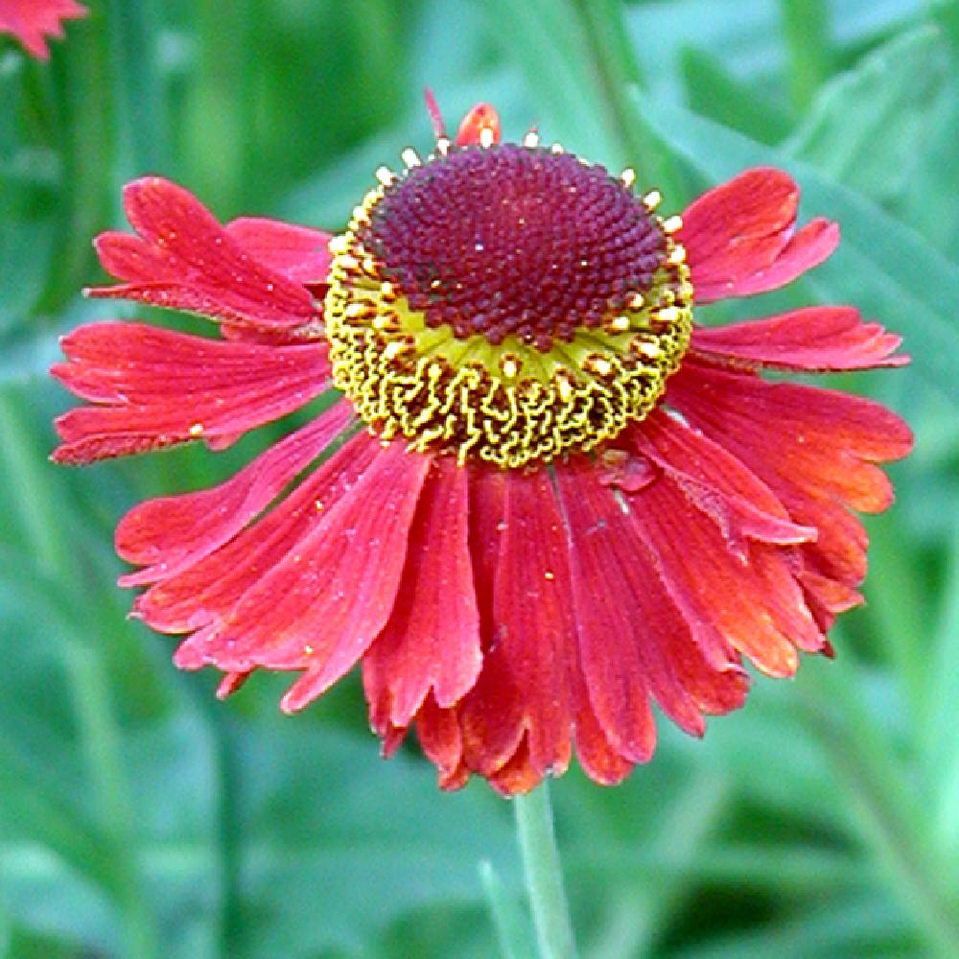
> Distance of the domed flower center near x=505, y=304 from the lens in inches? Just the number.
6.2
> Please report the distance between the lens and the red flower near x=496, y=452. In inches, please. Just the number.
6.3
> What distance separates the yellow ring of florets near x=502, y=374 from the camera in inches? Just the number.
6.3
